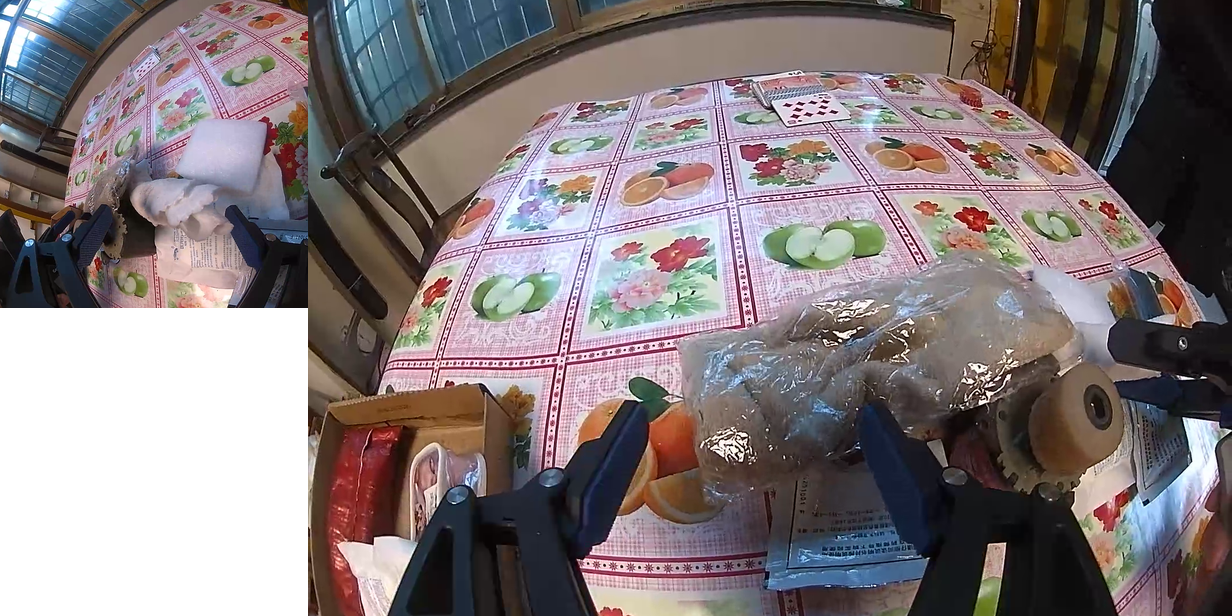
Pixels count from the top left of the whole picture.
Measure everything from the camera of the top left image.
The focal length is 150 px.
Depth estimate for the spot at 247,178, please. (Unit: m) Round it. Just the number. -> 0.11
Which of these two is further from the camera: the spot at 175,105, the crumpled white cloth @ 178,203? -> spot at 175,105
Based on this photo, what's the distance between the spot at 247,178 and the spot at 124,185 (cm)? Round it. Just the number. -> 12
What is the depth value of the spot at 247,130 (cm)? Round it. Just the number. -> 12
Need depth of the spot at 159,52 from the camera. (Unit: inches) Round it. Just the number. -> 15
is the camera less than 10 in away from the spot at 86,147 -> No
